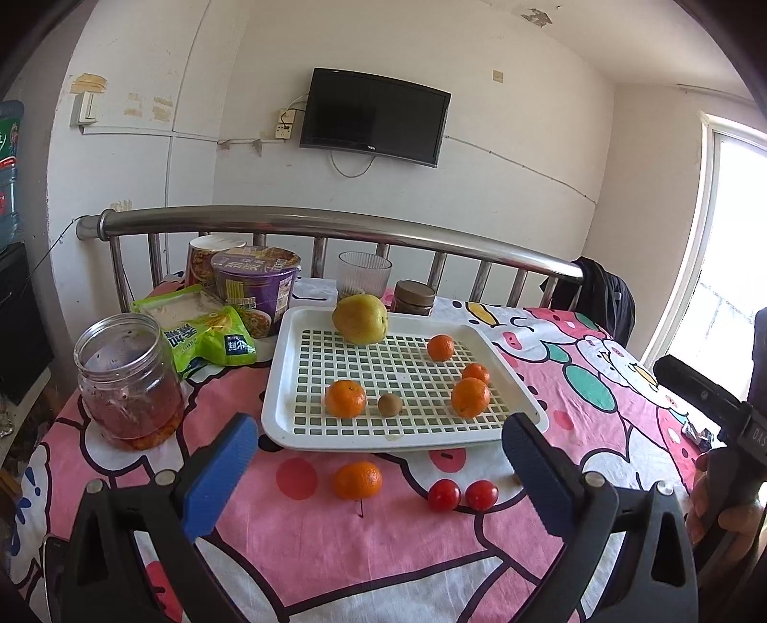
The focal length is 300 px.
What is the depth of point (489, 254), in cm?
69.0
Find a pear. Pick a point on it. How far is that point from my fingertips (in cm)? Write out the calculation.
Where the fingertips would meet: at (378, 407), depth: about 13.1 cm
Pear: at (360, 318), depth: about 38.0 cm
Ahead = object depth - fingertip depth = 38.0 - 13.1 = 24.9 cm
Right of the fingertips: about -2.3 cm
Down from the fingertips: about -5.0 cm
Total distance = sqrt(ahead^2 + right^2 + down^2) = sqrt(24.9^2 + (-2.3)^2 + (-5.0)^2) = 25.5 cm
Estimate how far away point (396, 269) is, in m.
1.756
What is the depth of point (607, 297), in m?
0.743
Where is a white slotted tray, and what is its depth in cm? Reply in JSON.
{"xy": [312, 355], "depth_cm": 37.4}
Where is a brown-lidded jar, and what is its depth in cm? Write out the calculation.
Position in the image: (413, 297)
Opposite edges: (394, 295), (434, 301)
Size in the image = sqrt((434 - 394)^2 + (301 - 295)^2) = 40 px
Physical size: about 6.7 cm
Depth = focal length * physical size / size in the image = 300 * 6.7 / 40 = 50.2 cm
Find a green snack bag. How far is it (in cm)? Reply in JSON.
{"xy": [201, 327], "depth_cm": 29.3}
